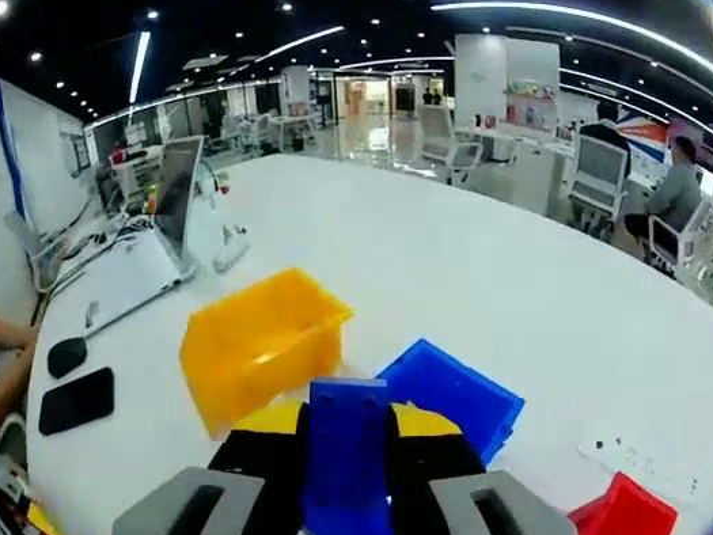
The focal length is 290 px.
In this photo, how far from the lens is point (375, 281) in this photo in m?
0.454

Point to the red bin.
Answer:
[625,524]

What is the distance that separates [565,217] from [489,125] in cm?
174.9

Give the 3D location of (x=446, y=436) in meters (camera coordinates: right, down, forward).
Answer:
(0.030, 0.056, 0.079)

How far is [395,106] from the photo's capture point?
192.77 inches

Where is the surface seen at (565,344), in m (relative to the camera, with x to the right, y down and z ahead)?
(0.295, 0.106, 0.313)

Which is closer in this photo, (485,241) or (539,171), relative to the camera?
(485,241)

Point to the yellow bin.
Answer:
(262,341)

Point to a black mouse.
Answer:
(68, 356)

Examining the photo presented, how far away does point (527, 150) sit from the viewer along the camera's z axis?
7.461 ft

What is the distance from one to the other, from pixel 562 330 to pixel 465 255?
233 mm

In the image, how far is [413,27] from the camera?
347.2cm

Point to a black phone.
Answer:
(76, 401)

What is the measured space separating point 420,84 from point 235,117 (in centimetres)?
379.8

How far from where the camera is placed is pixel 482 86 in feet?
12.155

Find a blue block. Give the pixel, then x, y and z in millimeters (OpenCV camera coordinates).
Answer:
[349,471], at (-2, 80, 92)

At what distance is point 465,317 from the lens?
0.377 meters

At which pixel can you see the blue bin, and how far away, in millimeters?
(455, 398), 212 millimeters

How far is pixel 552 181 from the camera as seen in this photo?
2205 millimetres

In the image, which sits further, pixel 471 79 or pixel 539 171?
pixel 471 79

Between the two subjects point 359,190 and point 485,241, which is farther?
point 359,190

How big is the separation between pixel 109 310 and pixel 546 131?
3.875 metres

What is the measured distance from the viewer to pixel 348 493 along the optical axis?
0.090 m
